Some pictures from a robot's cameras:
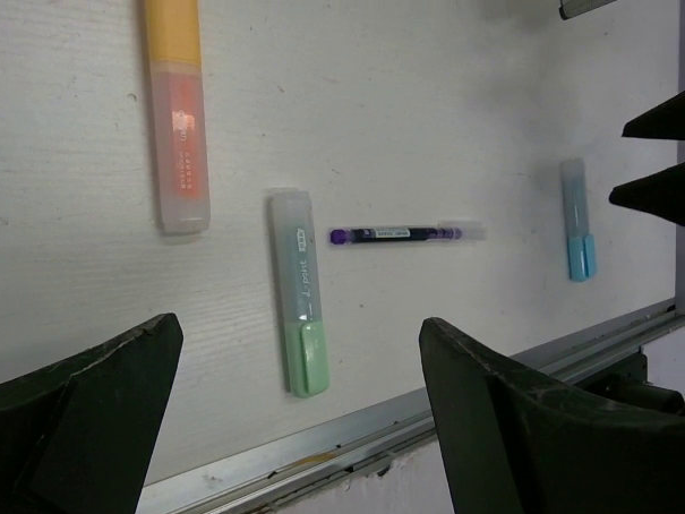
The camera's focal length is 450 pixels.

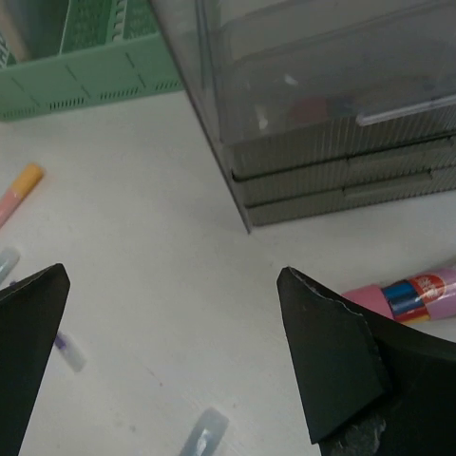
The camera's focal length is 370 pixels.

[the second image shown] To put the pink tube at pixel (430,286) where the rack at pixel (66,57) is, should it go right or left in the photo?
left

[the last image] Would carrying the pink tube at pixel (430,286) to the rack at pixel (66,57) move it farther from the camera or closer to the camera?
farther

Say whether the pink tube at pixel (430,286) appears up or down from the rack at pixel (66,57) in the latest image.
down

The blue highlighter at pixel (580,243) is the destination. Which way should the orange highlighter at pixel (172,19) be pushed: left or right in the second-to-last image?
right

